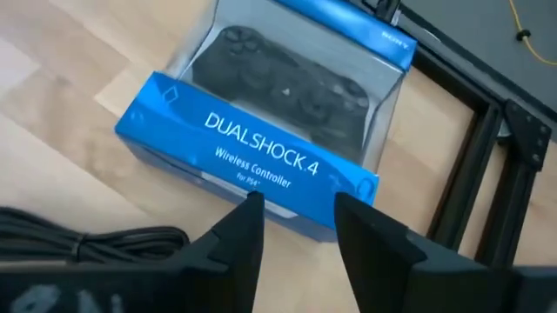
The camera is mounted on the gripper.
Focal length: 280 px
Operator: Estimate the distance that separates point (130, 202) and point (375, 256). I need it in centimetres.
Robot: Approximately 19.8 centimetres.
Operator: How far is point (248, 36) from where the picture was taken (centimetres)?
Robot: Approximately 22.7 centimetres.
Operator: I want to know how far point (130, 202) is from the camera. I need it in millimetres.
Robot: Approximately 214 millimetres.
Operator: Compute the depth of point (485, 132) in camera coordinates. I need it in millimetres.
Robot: Approximately 300 millimetres.
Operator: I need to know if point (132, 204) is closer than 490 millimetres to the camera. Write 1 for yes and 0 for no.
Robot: 1
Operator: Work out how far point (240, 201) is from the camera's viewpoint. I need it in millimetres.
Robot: Approximately 213 millimetres.
